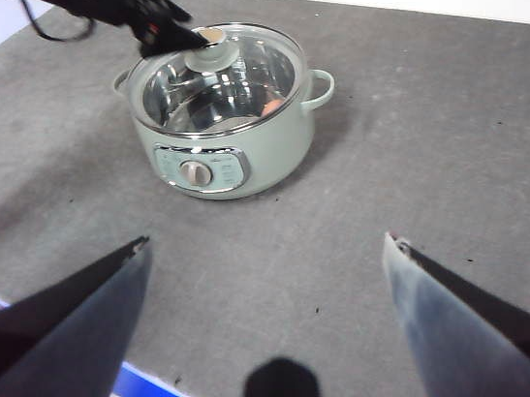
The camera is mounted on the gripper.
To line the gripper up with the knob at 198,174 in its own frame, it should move 0.094m to the left and 0.133m down.
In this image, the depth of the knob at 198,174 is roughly 0.531m.
